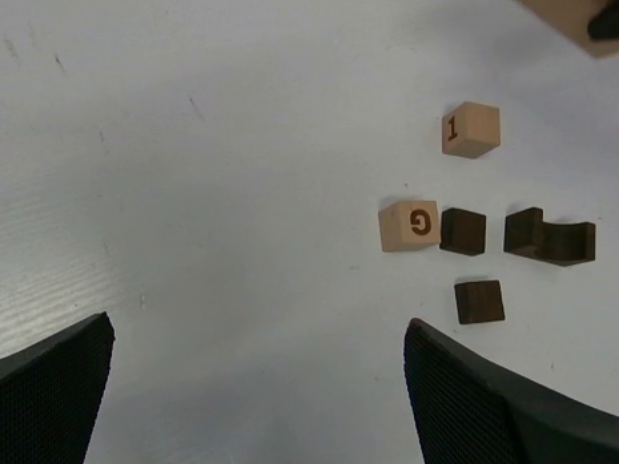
How far does the camera sit from the spot at pixel (x=21, y=346)?
11.0 in.
Give me the depth of the spot at pixel (x=51, y=67).
12.5 in.
What's the distance from my viewpoint to the spot at pixel (x=381, y=118)?
15.5 in.
How much greater is the camera distance to the spot at pixel (x=357, y=406) than to the spot at pixel (x=29, y=282)?
2.1 in.
how far away is the spot at pixel (x=384, y=302) from the camera in this shot
14.3 in.
